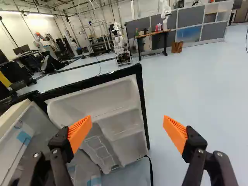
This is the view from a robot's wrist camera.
distance from the point at (72, 55) to the door at pixel (104, 105): 7.86 metres
distance from the point at (54, 155) to the point at (177, 169): 0.92 metres
distance from the point at (48, 25) to the point at (75, 53): 2.14 metres
distance from the point at (188, 96) to the point at (156, 63): 1.63 metres
